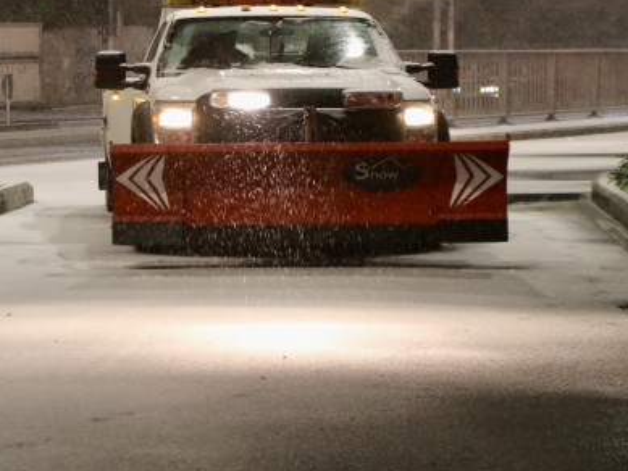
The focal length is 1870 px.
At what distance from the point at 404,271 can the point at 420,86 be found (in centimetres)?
202

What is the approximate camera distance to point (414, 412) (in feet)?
26.4

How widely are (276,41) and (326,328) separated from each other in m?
5.93

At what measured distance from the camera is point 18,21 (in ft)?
218

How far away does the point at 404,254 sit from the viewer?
15060mm

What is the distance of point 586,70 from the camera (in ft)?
141

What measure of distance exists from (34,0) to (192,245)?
55.4m

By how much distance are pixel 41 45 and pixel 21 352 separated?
51.1m

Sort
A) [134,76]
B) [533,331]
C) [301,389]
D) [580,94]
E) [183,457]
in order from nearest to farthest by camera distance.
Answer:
[183,457] < [301,389] < [533,331] < [134,76] < [580,94]

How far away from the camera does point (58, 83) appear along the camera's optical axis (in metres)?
60.7

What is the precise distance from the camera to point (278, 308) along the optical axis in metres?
11.5

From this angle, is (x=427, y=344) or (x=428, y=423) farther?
(x=427, y=344)

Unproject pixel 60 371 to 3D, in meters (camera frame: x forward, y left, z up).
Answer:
(9.11, 1.23, -0.66)

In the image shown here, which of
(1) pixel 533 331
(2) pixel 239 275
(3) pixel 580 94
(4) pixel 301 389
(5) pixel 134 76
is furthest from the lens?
(3) pixel 580 94

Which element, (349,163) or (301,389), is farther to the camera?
(349,163)

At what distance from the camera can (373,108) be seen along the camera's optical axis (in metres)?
14.3

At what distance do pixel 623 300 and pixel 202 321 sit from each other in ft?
9.45

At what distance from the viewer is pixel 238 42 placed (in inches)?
633

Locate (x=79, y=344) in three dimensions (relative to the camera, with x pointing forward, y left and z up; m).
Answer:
(10.02, 1.25, -0.58)

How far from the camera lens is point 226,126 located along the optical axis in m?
14.1

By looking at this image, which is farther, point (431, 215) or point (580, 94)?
point (580, 94)

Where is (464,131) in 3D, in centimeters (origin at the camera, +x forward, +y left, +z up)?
(3673, -293, 204)

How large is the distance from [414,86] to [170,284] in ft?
10.1
